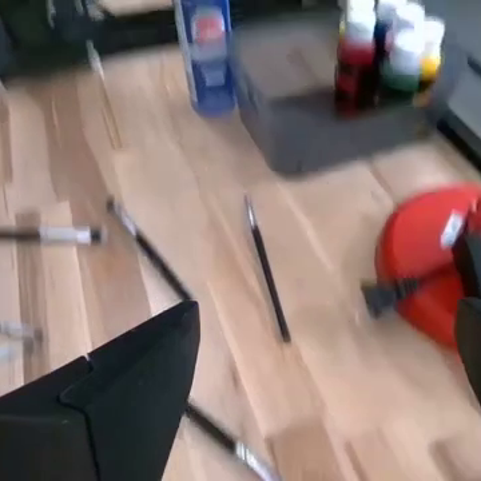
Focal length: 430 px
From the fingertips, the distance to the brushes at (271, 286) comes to 22.1 centimeters.
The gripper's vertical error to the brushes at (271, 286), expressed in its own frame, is 9.2 centimeters down.
